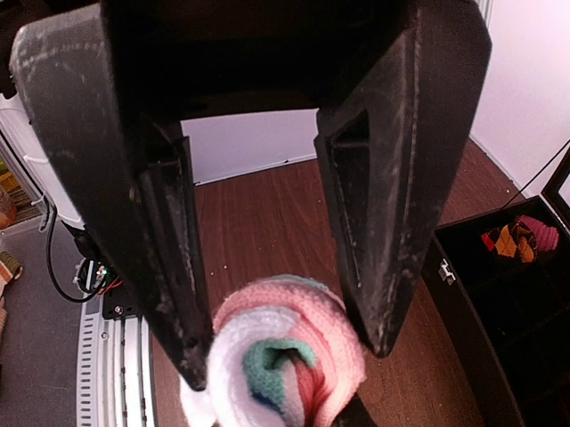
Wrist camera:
[request] how far away is the spot at pixel x=169, y=176 from the spot at pixel x=324, y=252
In centimeters, please. Return JSON.
[reply] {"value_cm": 38.3}
[request] I'm wondering how far the spot at pixel x=197, y=135 is from the spot at pixel x=248, y=269. In centimeters, please. Return JSON.
[reply] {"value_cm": 28.3}
[request] Taking depth into account, what's the distance between the spot at pixel x=302, y=242 and the spot at pixel x=509, y=228? In centimeters, please. Return JSON.
[reply] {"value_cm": 30.9}
[request] Report the depth value at the spot at pixel x=509, y=228. In centimeters, please. Return JSON.
[reply] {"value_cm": 34.0}
[request] I'm checking: the spot at pixel x=302, y=242 further than 90 cm from the camera? Return JSON.
[reply] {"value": false}
